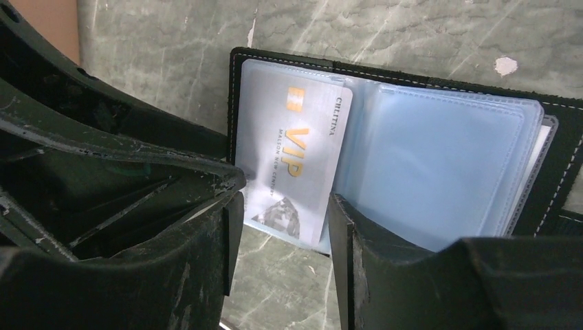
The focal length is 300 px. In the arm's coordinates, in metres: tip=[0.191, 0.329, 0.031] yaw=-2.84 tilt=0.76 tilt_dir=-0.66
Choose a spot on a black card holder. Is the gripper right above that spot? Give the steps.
Black card holder: at (555, 172)
Spot straight below the gripper: (296, 193)
Offset right in the image ≈ 0.105 m
Offset up in the image ≈ 0.026 m
Image right, in the arm's axes = (cos(yaw), sin(yaw)) = (cos(-2.84), sin(-2.84)) = (-0.955, -0.297)
Image up, in the arm's axes = (-sin(yaw), cos(yaw)) = (0.297, -0.955)
Move = offset right × image right + offset up × image up = 0.105 × (-0.955, -0.297) + 0.026 × (0.297, -0.955) = (-0.093, -0.056) m
Goal = tip + move = (0.191, 0.329) + (-0.093, -0.056) = (0.098, 0.273) m
Length of the move = √((-0.093)² + (-0.056)²) = 0.109 m
Lined up (within 0.02 m)? 0.109 ≥ 0.02, so no
